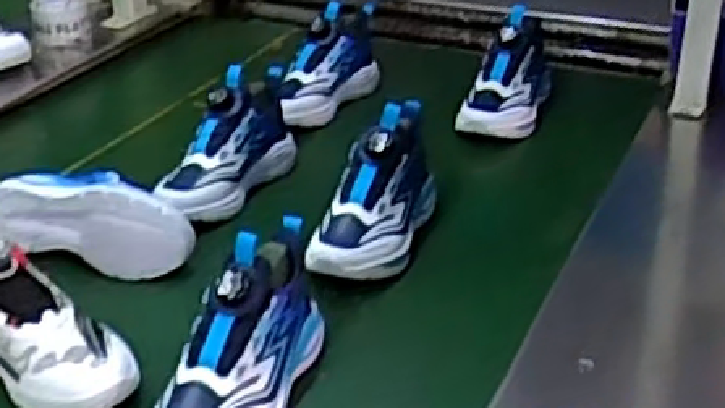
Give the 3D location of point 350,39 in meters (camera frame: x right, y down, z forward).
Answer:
(-0.016, -0.213, 1.331)

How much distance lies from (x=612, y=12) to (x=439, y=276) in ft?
2.451

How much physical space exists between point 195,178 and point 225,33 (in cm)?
58.9

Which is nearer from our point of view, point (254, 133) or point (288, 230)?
point (288, 230)

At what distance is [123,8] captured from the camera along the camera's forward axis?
1.545m

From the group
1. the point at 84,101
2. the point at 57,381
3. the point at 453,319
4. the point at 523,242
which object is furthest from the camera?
the point at 84,101

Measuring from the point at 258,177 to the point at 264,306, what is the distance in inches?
15.62

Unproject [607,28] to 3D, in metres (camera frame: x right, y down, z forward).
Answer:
(0.365, -0.261, 1.520)

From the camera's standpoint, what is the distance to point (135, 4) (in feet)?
5.066

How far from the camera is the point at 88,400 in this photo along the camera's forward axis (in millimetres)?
801

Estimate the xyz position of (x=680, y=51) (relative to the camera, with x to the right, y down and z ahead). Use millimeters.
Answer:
(380, -183, 1220)

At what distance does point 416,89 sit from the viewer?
1492mm

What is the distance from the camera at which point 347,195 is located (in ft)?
3.319

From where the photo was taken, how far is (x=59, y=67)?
1.464 metres

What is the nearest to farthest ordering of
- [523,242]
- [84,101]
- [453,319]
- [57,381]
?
[57,381], [453,319], [523,242], [84,101]

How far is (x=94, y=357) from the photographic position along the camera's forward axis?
2.707 ft

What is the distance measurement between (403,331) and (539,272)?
15.5 centimetres

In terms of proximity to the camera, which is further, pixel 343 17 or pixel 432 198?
pixel 343 17

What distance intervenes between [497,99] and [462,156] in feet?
0.288

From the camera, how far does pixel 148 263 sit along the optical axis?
3.256 ft

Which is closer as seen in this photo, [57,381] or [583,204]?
[57,381]

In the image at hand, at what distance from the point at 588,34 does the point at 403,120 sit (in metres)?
0.587

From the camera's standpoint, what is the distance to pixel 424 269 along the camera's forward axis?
1.010 meters
